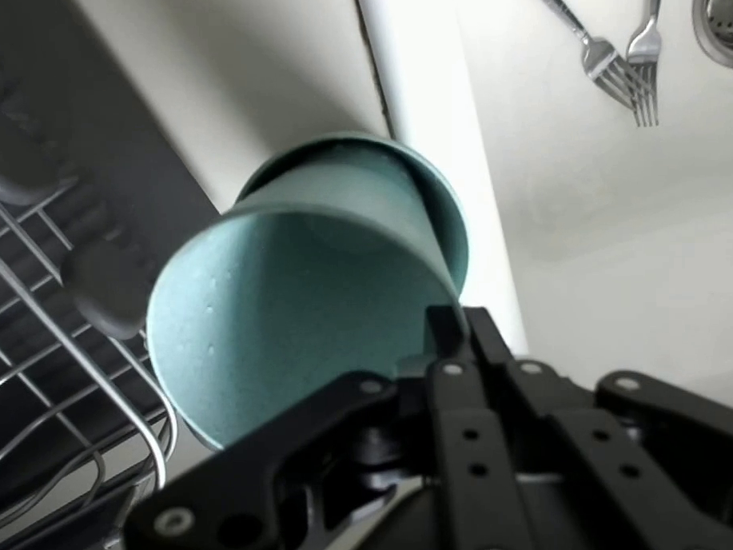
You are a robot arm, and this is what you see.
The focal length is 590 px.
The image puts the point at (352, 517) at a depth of 5 inches.
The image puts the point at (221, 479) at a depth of 4 inches.
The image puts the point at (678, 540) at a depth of 3 inches.
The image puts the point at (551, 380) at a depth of 5 inches.
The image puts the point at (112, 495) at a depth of 12 inches.
